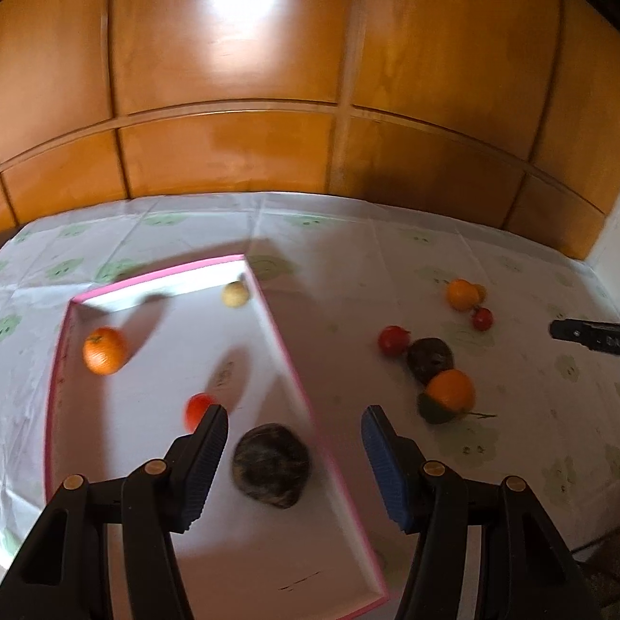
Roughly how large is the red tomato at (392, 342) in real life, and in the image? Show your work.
Real span ≈ 2.7 cm
Endpoints: (386, 356), (400, 327)
Span in pixels = √((400 − 386)² + (356 − 327)²) = 32 px
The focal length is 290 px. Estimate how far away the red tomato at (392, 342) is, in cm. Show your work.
Depth = focal length × real span ÷ span in pixels = 290 × 2.7 ÷ 32 = 24.5 cm
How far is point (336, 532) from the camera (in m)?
0.149
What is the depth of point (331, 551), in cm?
14.0
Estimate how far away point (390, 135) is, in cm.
37.2
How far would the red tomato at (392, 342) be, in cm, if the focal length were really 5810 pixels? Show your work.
Depth = focal length × real span ÷ span in pixels = 5810 × 2.7 ÷ 32 = 490.2 cm
